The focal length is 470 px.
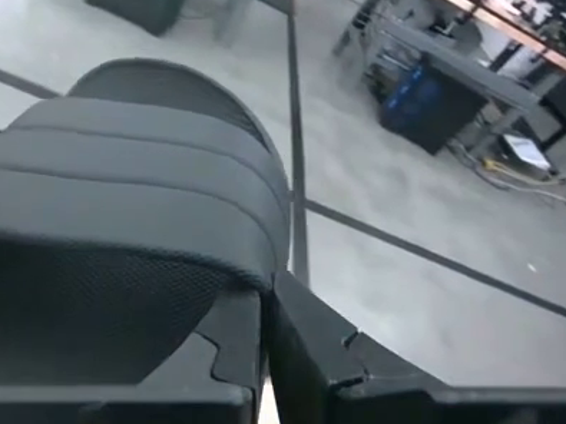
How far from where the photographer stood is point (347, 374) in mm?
62

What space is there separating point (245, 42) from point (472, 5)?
1.33 m

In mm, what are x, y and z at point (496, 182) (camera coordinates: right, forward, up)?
(1471, 3483, 207)

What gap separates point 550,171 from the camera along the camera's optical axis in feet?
12.83

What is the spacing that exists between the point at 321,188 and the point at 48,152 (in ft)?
7.33

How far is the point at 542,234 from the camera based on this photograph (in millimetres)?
3260

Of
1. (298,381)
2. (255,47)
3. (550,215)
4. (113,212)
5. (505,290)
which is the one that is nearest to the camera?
(298,381)

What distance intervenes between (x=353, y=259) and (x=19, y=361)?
6.606 feet

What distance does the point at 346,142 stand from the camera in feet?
9.12

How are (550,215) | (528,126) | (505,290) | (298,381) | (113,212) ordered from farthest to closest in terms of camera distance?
(528,126)
(550,215)
(505,290)
(113,212)
(298,381)

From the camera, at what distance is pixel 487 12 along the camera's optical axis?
2876mm

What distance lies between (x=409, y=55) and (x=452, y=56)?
10.69 inches

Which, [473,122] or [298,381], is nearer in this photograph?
[298,381]

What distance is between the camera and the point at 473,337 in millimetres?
2159

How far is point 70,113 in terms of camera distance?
0.401 ft

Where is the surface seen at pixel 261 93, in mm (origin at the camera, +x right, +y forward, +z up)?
(-130, 2652, 672)

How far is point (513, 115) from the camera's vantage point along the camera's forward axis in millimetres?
3344

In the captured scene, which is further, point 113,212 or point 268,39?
point 268,39

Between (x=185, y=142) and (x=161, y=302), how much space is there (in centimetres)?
4.4

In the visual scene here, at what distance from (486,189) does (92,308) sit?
3.50m

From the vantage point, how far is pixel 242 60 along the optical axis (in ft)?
9.21

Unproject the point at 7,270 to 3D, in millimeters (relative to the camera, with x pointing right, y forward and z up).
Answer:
(-66, 103, -14)

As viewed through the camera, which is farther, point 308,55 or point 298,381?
point 308,55
